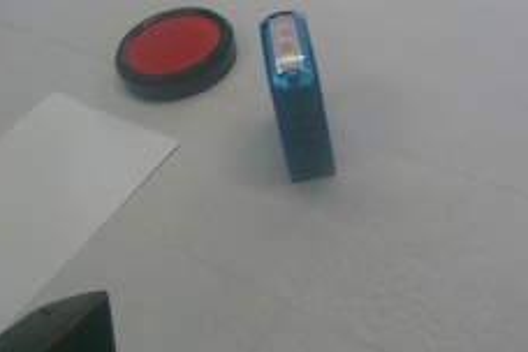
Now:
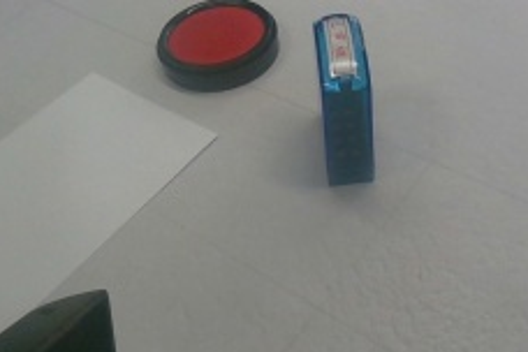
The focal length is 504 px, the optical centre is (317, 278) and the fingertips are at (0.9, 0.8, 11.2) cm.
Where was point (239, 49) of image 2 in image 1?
[196, 57]
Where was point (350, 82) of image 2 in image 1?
[298, 76]
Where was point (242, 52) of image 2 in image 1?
[199, 59]
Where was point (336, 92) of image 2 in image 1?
[285, 88]
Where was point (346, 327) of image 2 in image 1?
[314, 320]
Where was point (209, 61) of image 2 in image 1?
[168, 71]
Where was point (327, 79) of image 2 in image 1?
[275, 76]
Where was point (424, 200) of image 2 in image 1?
[387, 189]
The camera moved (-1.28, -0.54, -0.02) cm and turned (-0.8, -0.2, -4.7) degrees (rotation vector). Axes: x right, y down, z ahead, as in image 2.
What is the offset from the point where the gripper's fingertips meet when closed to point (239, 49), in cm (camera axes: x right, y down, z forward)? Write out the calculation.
Match in image 1: (196, 57)
Lens distortion: small
Without the rotation = (196, 57) rotated by (0.8, 0.2, 4.7) degrees = (216, 40)
Disparity in x = 216 - 239 = -23 px
Pixels from centre = 216 - 317 = -101 px
Depth = (focal length × move right - pixels from centre × move ahead) / disparity = (504 × (-1.28) - (-101) × (-0.02)) / (-23) = (-645.12 - 2.02) / (-23) = -647.14 / (-23) = 28.1 cm
Right of the camera = (x - centre x) × depth / focal length = (239 - 317) × 28.1 / 504 = -4.3 cm
Down from the camera = (y - centre y) × depth / focal length = (49 - 278) × 28.1 / 504 = -12.8 cm
Offset = (right, down, depth) - fingertips = (-4.3, -12.8, 28.1) - (0.9, 0.8, 11.2) = (-5.2, -13.6, 16.9) cm
Between the fingers? no
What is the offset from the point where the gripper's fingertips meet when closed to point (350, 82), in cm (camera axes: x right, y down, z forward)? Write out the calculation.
Match in image 1: (298, 76)
Lens distortion: small
Without the rotation = (298, 76) rotated by (0.8, 0.2, 4.7) degrees = (317, 67)
Disparity in x = 317 - 350 = -33 px
Pixels from centre = 317 - 317 = 0 px
Depth = (focal length × move right - pixels from centre × move ahead) / disparity = (504 × (-1.28) - 0 × (-0.02)) / (-33) = (-645.12 - 0) / (-33) = -645.12 / (-33) = 19.5 cm
Right of the camera = (x - centre x) × depth / focal length = (350 - 317) × 19.5 / 504 = 1.3 cm
Down from the camera = (y - centre y) × depth / focal length = (82 - 278) × 19.5 / 504 = -7.6 cm
Offset = (right, down, depth) - fingertips = (1.3, -7.6, 19.5) - (0.9, 0.8, 11.2) = (0.4, -8.4, 8.3) cm
Between the fingers? no
